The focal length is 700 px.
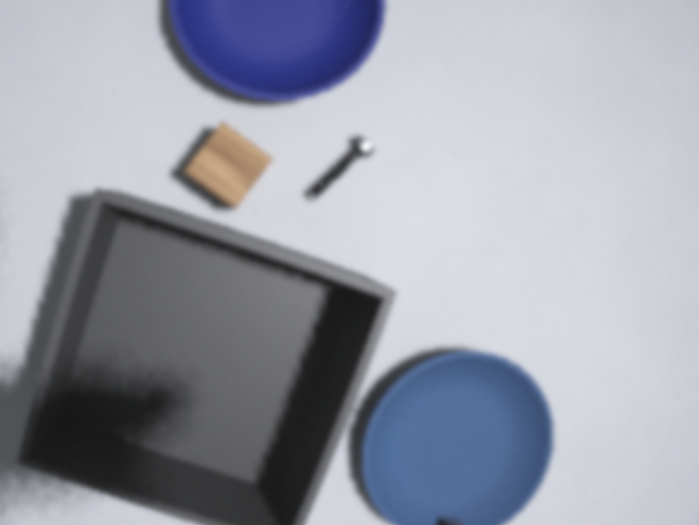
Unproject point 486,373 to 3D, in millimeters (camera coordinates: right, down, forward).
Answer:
(69, 53, 339)

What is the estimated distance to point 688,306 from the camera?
0.37 m

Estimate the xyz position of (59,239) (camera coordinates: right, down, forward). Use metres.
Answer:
(-0.136, -0.013, 0.309)

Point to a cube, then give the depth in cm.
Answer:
(227,166), 29.3 cm

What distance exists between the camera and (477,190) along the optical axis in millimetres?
341

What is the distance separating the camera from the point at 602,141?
351mm

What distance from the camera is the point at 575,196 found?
13.78 inches

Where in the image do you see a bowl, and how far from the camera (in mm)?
[459, 444], 346 mm

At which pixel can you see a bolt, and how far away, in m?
(343, 166), 0.321 m

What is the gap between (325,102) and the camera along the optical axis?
326mm

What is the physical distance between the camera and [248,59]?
31.3cm

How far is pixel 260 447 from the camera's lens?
0.33 m

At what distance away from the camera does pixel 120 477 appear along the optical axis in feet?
0.90

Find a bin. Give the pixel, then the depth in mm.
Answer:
(202, 370), 322 mm
